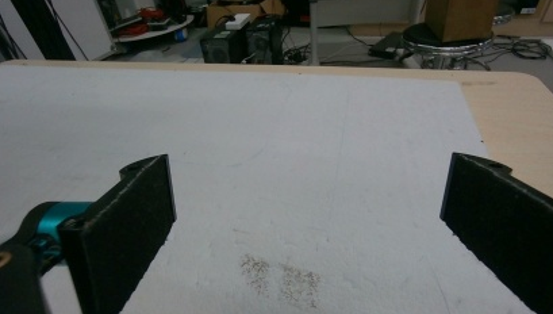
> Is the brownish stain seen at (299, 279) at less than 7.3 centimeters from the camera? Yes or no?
no
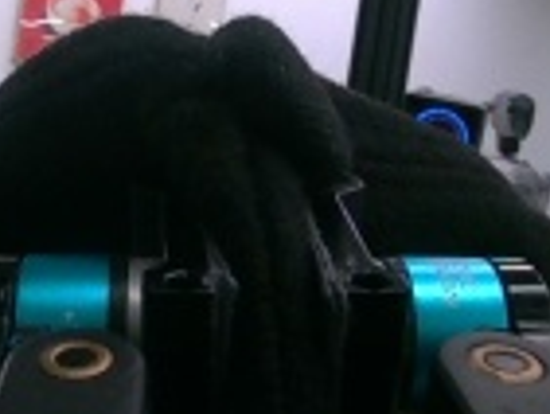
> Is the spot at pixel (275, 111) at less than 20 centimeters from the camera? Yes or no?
yes
